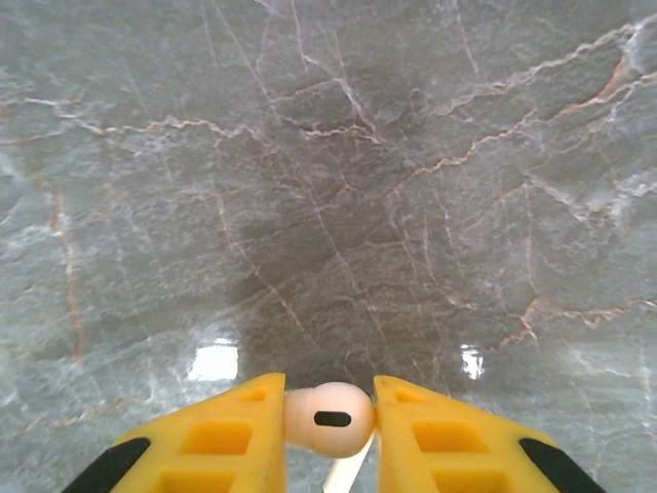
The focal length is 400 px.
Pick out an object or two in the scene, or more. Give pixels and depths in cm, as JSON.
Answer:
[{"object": "white earbud", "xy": [329, 416], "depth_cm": 8.1}]

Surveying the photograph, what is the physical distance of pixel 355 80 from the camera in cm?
7.9

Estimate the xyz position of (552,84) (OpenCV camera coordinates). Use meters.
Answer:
(0.043, -0.031, 0.078)

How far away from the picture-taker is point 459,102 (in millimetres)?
80

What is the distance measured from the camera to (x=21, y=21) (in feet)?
0.26

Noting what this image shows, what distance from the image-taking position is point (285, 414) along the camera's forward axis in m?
0.08

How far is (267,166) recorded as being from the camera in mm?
85

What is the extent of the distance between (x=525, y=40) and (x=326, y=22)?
0.04 metres

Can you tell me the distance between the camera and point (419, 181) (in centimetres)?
8.4

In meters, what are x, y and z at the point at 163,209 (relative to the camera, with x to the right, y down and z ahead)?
(-0.037, -0.008, 0.088)

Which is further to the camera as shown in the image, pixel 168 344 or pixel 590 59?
pixel 168 344

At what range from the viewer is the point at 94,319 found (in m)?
0.10

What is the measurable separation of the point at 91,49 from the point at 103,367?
0.07m

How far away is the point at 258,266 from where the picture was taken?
3.58 inches

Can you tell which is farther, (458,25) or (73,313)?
(73,313)

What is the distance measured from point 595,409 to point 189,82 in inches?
4.72

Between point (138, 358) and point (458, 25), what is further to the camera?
point (138, 358)

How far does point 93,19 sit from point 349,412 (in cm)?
9.3
